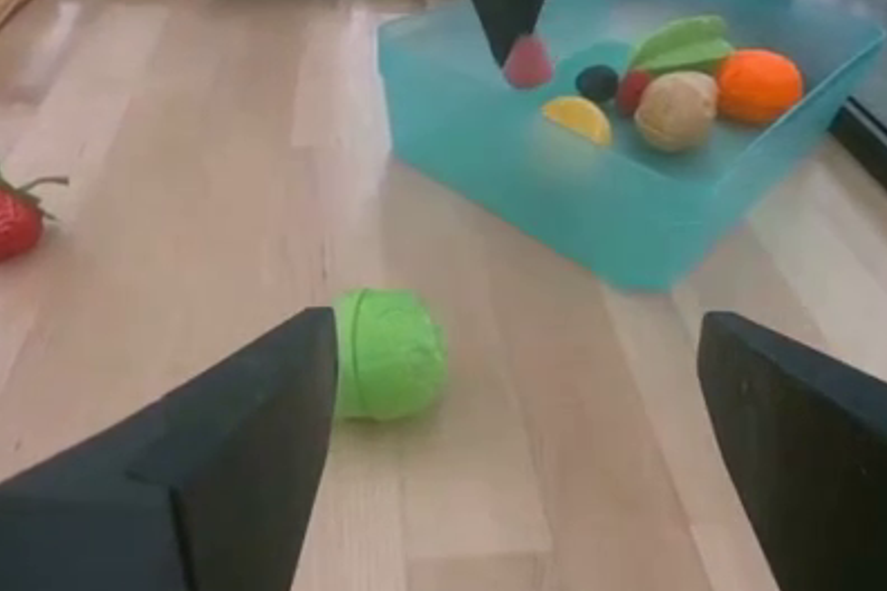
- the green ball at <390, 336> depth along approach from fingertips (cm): 12.7
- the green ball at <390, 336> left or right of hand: left
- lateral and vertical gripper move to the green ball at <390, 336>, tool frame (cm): left: 3.0, then down: 6.5
